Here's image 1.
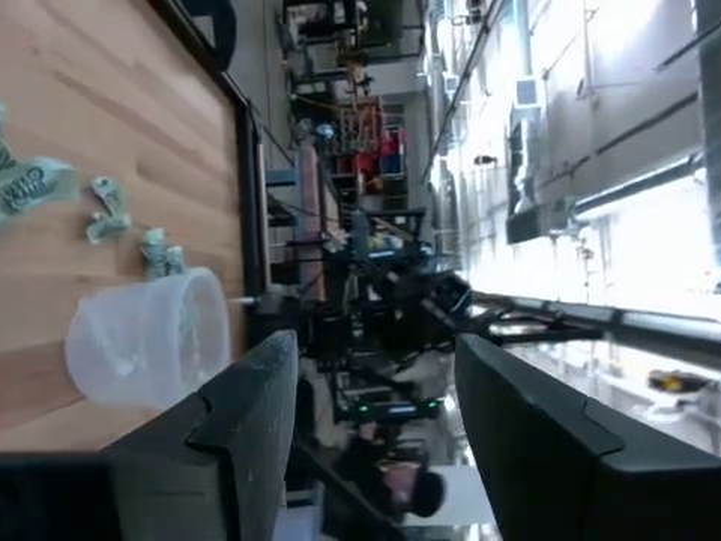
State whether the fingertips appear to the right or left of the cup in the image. Right
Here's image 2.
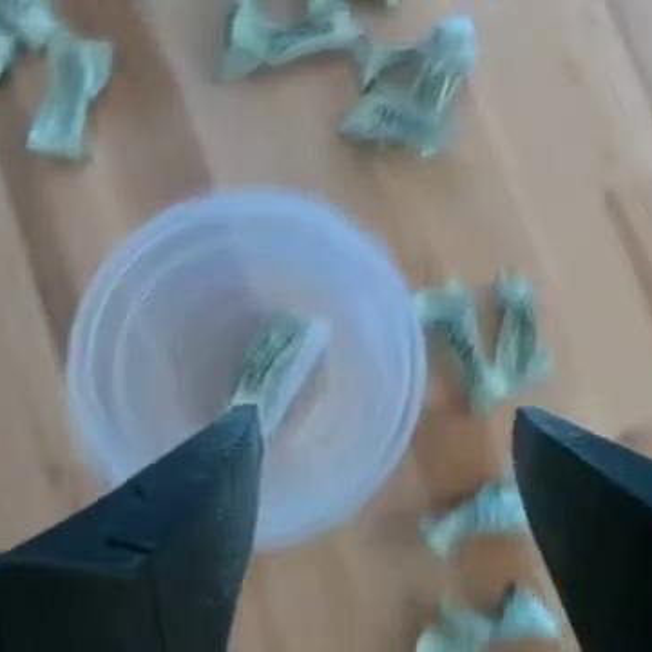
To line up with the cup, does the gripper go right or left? Left
